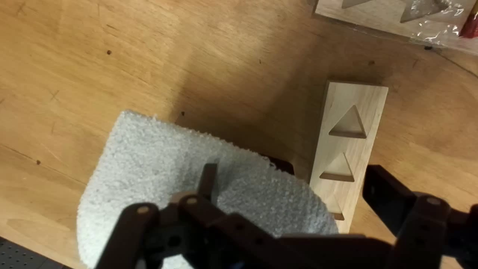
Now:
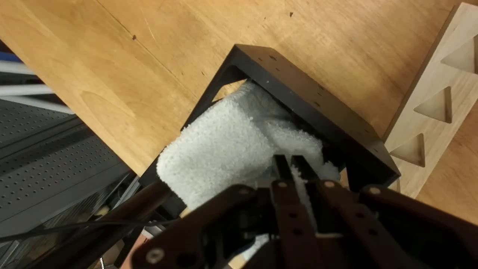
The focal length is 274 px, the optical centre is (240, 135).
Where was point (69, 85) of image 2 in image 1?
out of view
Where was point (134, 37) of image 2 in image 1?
[38, 162]
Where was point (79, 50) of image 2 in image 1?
out of view
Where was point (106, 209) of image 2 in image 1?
hidden
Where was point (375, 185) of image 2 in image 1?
on the gripper
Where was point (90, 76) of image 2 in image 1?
[9, 204]
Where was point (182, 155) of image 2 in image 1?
moved
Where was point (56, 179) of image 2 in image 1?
[30, 255]
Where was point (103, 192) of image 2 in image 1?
hidden
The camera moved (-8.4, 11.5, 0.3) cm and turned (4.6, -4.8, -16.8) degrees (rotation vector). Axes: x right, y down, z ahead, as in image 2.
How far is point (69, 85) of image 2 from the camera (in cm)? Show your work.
Match in image 1: out of view, so can't triangulate
Depth ≈ 38.8 cm
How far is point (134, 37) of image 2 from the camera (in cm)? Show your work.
Match in image 1: (38, 162)
Lens distortion: small
Corrected for the turn = (38, 162) rotated by (-4.6, 4.8, 16.8) degrees = (68, 129)
Parallax in y = 129 − 37 = 92 px
Pixels from centre = 129 − 135 = -6 px
Depth = (focal length × move down − pixels from centre × move ahead) / parallax = (274 × 11.5 − (-6) × 0.3) / 92 = (3151 − (-1.8)) / 92 = 3152.8 / 92 = 34.3 cm
